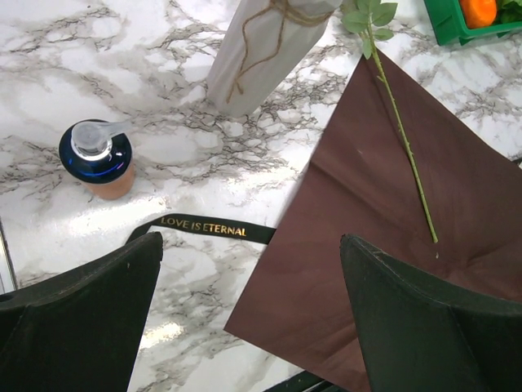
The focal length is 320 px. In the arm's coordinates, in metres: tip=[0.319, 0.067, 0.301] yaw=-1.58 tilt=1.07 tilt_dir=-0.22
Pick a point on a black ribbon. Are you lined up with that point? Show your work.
Black ribbon: pixel (189, 224)
Going straight down, the gripper lands at: (181, 247)
Error right in the picture ≈ 0.009 m
Error up in the picture ≈ 0.030 m
Picture right, in the arm's axes = (cos(yaw), sin(yaw)) = (cos(-1.58), sin(-1.58)) = (-0.009, -1.000)
Picture up, in the arm's axes = (-sin(yaw), cos(yaw)) = (1.000, -0.009)
Move = error right × picture right + error up × picture up = 0.009 × (-0.009, -1.000) + 0.030 × (1.000, -0.009) = (0.030, -0.009) m
Goal = tip + move = (0.319, 0.067) + (0.030, -0.009) = (0.349, 0.058) m
Length of the move = √(0.030² + (-0.009)²) = 0.031 m
Lined up (within 0.02 m)? 0.031 ≥ 0.02, so no
